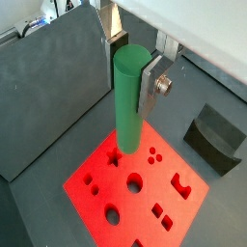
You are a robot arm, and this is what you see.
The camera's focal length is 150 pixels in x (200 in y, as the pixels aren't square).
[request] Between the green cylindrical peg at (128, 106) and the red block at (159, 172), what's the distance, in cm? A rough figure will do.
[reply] Around 24 cm.
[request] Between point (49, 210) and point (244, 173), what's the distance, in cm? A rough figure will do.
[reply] Around 50 cm.
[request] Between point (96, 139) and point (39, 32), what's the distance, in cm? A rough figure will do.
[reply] Around 25 cm.
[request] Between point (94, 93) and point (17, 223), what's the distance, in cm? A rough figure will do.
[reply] Around 31 cm.
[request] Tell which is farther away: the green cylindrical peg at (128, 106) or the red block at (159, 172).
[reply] The red block.
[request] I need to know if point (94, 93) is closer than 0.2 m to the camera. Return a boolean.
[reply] False
